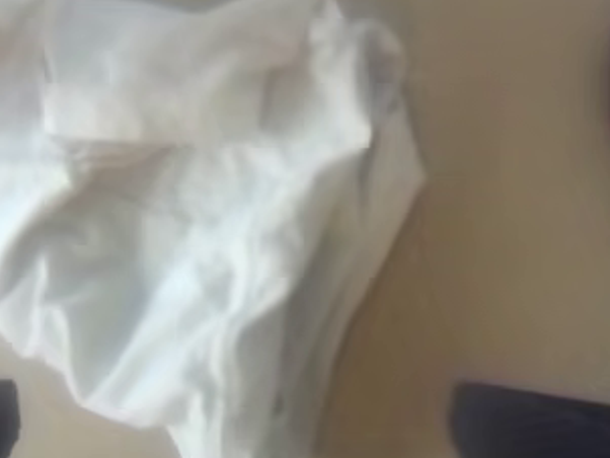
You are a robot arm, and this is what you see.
Which has the larger depth value, the spot at pixel (234,382) or the spot at pixel (102,187)? -> The spot at pixel (102,187) is further away.
How far apart are the spot at pixel (114,23) and the spot at pixel (124,335) in real space, point to point? [centimeters] Round it. -> Just about 13cm.
I want to know how far the spot at pixel (114,23) is from the camera. [centimeters] Round it. -> It's 28cm away.
The spot at pixel (493,254) and the spot at pixel (102,187): distance? [centimeters] Round it. -> The distance is about 17cm.
How far apart are the spot at pixel (234,382) and the spot at pixel (296,317) in real space, point to point? [centimeters] Round it. -> Just about 6cm.
Is the spot at pixel (47,331) more than 60cm from where the picture was taken? (yes/no) -> No.
